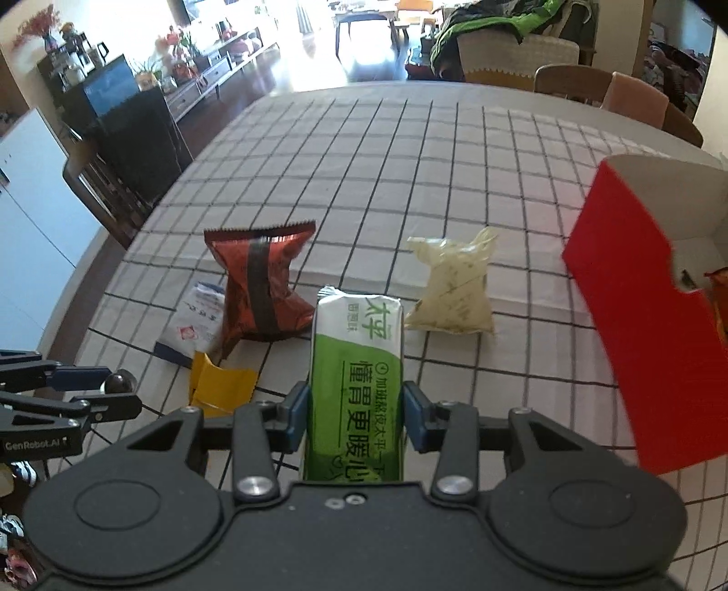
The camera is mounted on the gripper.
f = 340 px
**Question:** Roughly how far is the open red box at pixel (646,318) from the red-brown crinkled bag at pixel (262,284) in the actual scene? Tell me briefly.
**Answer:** Approximately 10.2 in.

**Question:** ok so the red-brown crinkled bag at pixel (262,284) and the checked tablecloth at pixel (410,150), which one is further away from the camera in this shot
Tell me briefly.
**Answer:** Farther: the checked tablecloth

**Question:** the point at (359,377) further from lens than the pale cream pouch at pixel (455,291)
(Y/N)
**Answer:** N

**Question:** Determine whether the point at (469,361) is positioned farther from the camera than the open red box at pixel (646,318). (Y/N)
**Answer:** Y

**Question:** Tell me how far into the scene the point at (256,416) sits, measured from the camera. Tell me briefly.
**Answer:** 3.3 in, roughly.

